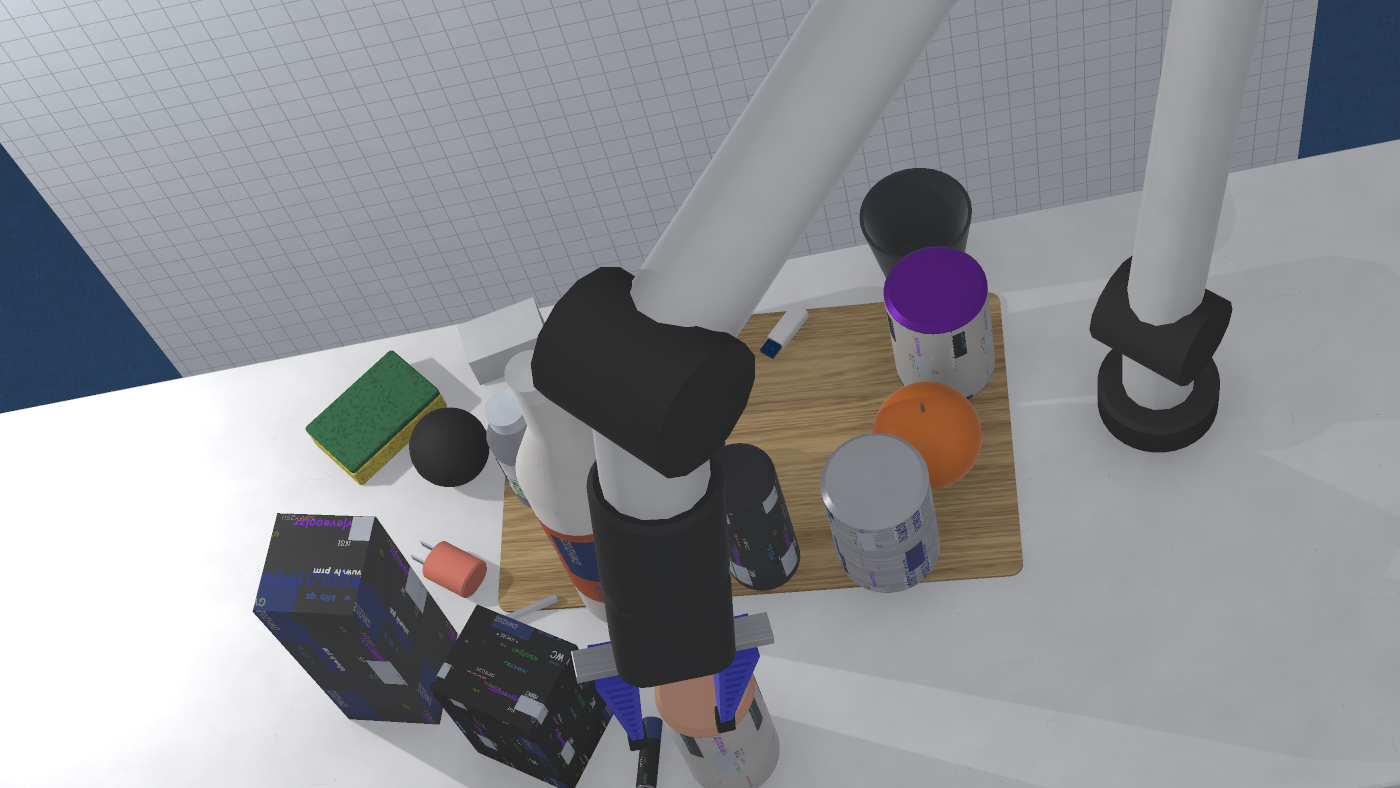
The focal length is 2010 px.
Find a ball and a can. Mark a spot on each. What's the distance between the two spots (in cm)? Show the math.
Ball: pixel (449, 447), depth ≈ 150.3 cm
Can: pixel (940, 319), depth ≈ 141.6 cm
Gap across the image ≈ 36.8 cm
Depth gap = 150.3 - 141.6 = 8.7 cm
Total distance = √(gap across the image² + depth gap²) = √(36.8² + 8.7²) = 37.8 cm
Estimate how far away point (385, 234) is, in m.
2.058
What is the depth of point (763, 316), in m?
1.575
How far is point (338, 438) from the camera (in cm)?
155.9
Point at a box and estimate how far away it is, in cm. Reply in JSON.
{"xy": [521, 698], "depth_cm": 131.7}
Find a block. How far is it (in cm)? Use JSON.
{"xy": [500, 338], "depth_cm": 156.7}
